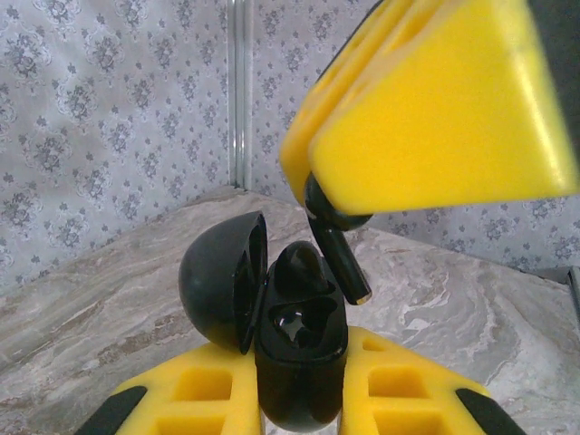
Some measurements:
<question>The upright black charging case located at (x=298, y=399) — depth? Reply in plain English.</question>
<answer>Approximately 7.0 cm.</answer>
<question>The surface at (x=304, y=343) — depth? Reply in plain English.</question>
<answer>Approximately 7.6 cm.</answer>
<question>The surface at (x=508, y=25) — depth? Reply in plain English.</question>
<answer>Approximately 4.5 cm.</answer>
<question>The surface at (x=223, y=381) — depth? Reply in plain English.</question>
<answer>Approximately 6.8 cm.</answer>
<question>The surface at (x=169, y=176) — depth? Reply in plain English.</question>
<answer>Approximately 72.1 cm.</answer>
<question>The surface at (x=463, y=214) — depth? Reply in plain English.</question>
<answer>Approximately 70.0 cm.</answer>
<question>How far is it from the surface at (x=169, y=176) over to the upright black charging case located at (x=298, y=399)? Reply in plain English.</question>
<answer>Best guess: 71.0 cm.</answer>
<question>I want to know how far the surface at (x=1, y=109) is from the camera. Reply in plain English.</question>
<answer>Roughly 44.3 cm from the viewpoint.</answer>
